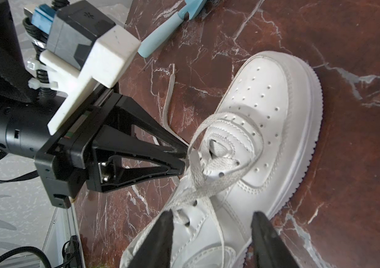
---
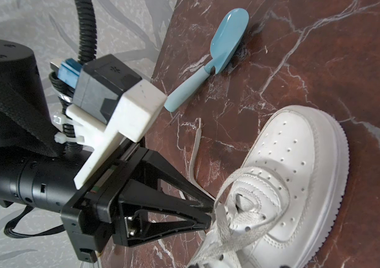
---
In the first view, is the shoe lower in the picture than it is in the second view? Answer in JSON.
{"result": "no"}
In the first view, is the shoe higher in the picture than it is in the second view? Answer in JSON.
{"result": "yes"}
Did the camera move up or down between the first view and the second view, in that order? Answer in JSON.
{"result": "up"}
